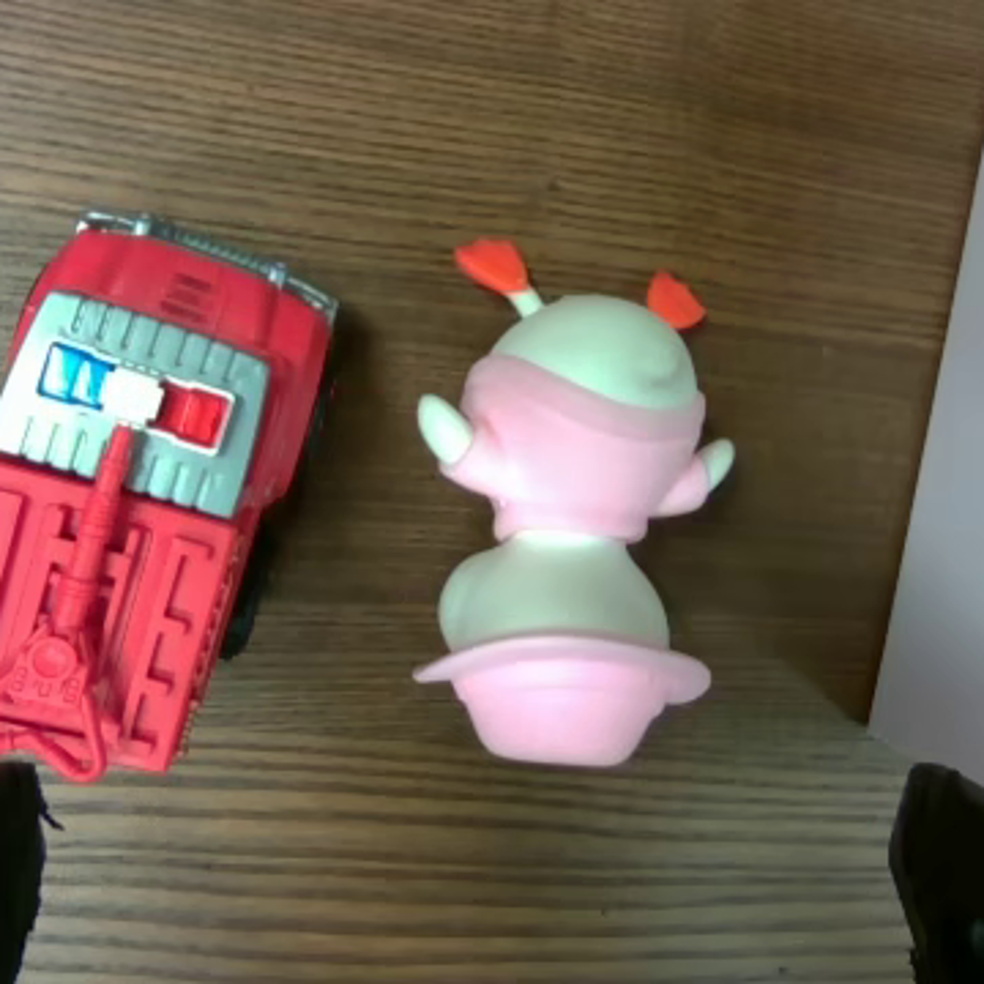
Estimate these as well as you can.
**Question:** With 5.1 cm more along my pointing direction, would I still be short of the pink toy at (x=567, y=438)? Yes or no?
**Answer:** Yes.

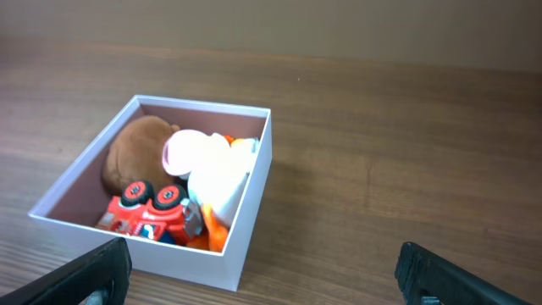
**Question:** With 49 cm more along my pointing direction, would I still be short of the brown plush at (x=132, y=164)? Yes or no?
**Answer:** No.

